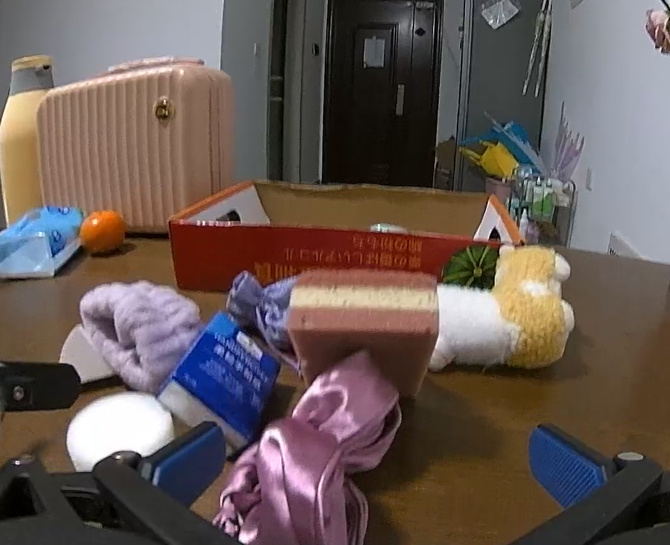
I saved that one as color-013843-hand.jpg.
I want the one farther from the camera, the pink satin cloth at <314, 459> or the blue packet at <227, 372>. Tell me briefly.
The farther one is the blue packet.
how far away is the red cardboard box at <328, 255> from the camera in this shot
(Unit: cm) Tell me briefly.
41.1 cm.
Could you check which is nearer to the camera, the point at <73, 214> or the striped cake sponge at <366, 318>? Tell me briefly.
That would be the striped cake sponge at <366, 318>.
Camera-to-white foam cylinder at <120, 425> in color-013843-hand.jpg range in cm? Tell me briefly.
I'd say 21.0 cm.
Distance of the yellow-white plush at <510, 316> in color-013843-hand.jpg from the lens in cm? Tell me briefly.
30.2 cm.
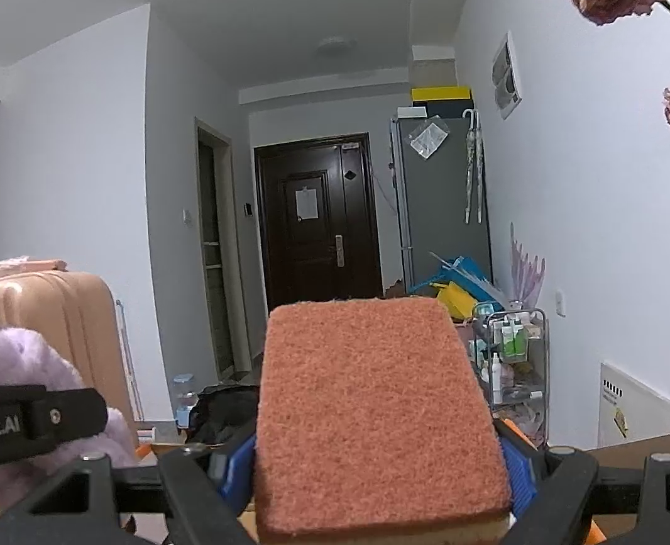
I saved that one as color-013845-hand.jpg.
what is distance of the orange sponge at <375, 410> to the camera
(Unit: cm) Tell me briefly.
The orange sponge at <375, 410> sits about 12.4 cm away.
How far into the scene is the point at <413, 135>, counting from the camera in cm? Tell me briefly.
285.1 cm.
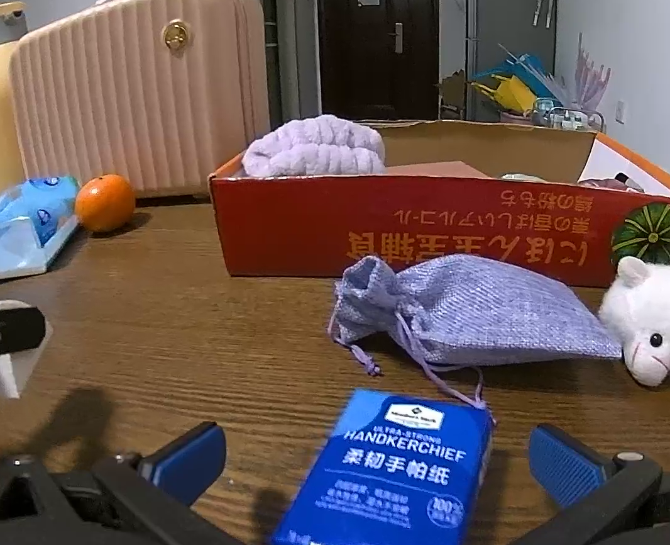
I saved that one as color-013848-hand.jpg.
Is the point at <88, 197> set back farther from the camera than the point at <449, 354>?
yes
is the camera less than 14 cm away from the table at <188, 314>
no
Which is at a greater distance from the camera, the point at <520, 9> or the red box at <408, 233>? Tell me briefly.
The point at <520, 9>, I'd say.
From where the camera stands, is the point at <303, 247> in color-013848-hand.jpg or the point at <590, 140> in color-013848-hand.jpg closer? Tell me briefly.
The point at <303, 247> in color-013848-hand.jpg is nearer the lens.
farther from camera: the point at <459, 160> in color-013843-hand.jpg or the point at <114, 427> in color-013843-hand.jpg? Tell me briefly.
My answer is the point at <459, 160> in color-013843-hand.jpg.
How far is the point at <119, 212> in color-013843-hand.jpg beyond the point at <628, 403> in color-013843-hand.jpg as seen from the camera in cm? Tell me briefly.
Looks like 35.2 cm.
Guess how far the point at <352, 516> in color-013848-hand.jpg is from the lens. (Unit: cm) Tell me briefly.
Somewhere near 12.4 cm.
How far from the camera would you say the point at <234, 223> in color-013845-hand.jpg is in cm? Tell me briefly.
It's about 407.3 cm away.
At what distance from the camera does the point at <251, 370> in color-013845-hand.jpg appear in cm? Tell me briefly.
Its depth is about 396.6 cm.
